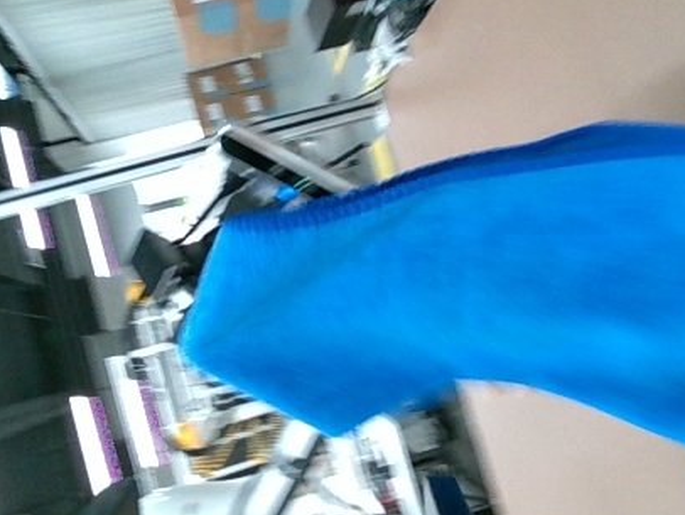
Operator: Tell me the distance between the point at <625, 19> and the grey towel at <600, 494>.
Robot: no grey towel visible
